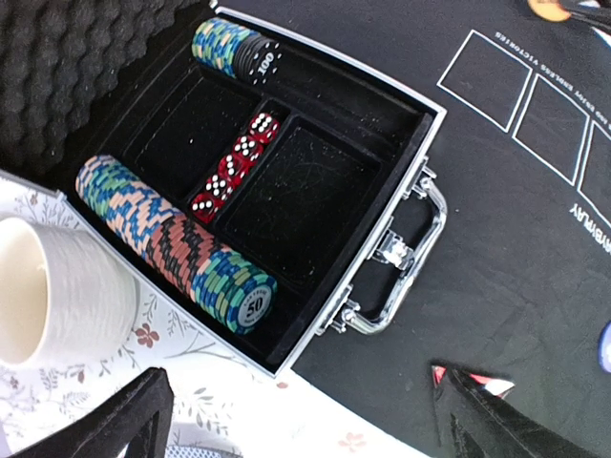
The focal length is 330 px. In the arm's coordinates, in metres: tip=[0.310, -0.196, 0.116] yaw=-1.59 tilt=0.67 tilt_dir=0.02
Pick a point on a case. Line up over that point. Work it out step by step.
Case: pixel (308, 217)
Where the gripper would land: (311, 343)
Error right in the picture ≈ -0.001 m
Error up in the picture ≈ 0.083 m
Picture right, in the arm's axes = (cos(yaw), sin(yaw)) = (cos(-1.59), sin(-1.59)) = (-0.019, -1.000)
Picture up, in the arm's axes = (-sin(yaw), cos(yaw)) = (1.000, -0.019)
Move = error right × picture right + error up × picture up = -0.001 × (-0.019, -1.000) + 0.083 × (1.000, -0.019) = (0.083, -0.001) m
Target = tip + move = (0.310, -0.196) + (0.083, -0.001) = (0.393, -0.197) m
Distance to move = √(0.083² + (-0.001)²) = 0.083 m
Lined up to begin with (within 0.02 m)? 0.083 ≥ 0.02, so no
